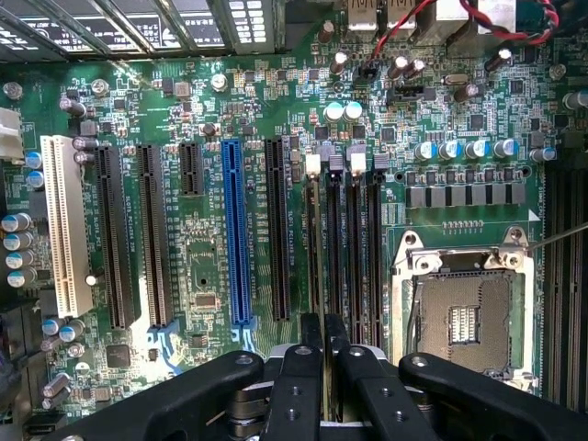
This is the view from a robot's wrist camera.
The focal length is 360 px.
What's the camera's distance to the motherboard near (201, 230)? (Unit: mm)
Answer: About 185 millimeters from the camera.
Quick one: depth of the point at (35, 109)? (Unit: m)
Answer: Approximately 0.177 meters.
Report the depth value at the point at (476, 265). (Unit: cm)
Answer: 18.8 centimeters, roughly.
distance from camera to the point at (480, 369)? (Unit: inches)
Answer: Somewhere near 7.6 inches.
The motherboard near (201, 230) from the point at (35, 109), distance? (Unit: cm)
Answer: approx 10.1 centimeters
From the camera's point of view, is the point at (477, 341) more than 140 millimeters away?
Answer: Yes.
